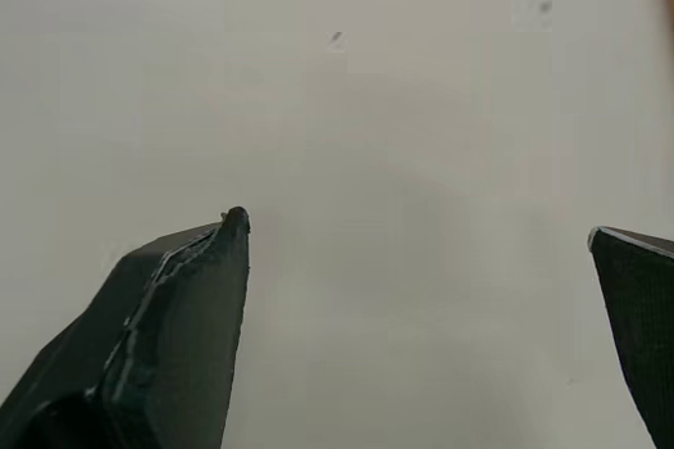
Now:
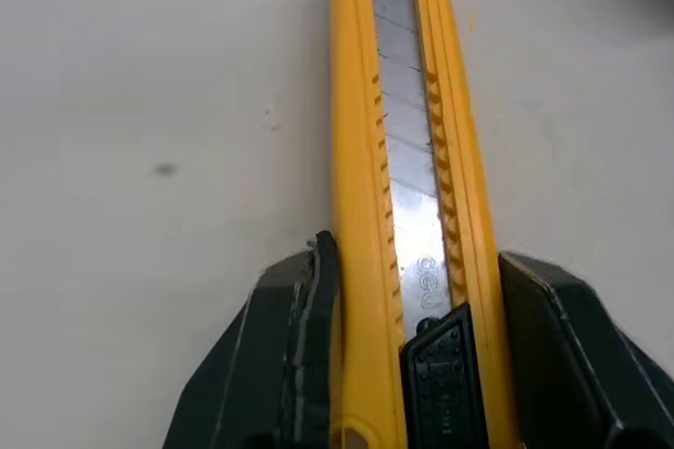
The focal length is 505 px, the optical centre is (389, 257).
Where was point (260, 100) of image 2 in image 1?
[637, 16]
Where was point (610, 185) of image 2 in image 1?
out of view
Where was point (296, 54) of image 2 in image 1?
out of view
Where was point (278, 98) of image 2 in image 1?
[647, 17]
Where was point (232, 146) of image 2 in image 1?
[622, 34]
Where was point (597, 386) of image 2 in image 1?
on the gripper
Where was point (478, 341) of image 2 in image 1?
out of view
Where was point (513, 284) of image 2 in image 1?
on the gripper
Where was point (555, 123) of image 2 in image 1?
out of view
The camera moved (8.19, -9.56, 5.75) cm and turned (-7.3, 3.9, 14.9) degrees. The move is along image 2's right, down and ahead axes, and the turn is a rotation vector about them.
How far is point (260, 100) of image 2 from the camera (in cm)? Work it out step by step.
In image 1: (637, 16)
Lens distortion: small
Corrected for the turn = (637, 16) rotated by (7.3, -3.9, -14.9) degrees = (532, -116)
Disparity in x = 532 − 260 = 272 px
Pixels from centre = 532 − 389 = 143 px
Depth = (focal length × move right − pixels from centre × move ahead) ÷ disparity = (505 × 8.19 − 143 × 5.75) ÷ 272 = (4135.95 − 822.25) ÷ 272 = 3313.7 ÷ 272 = 12.2 cm
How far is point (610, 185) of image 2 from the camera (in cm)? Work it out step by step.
In image 1: out of view, so can't triangulate
Depth by eye ≈ 11.5 cm
